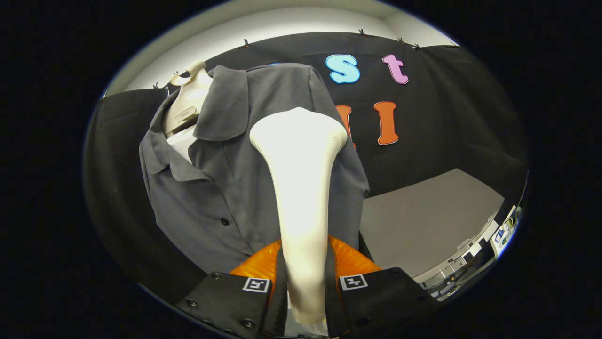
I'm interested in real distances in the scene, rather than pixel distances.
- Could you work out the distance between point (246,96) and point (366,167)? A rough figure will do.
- 96cm
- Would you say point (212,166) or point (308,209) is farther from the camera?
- point (212,166)
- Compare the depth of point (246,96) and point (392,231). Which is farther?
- point (392,231)
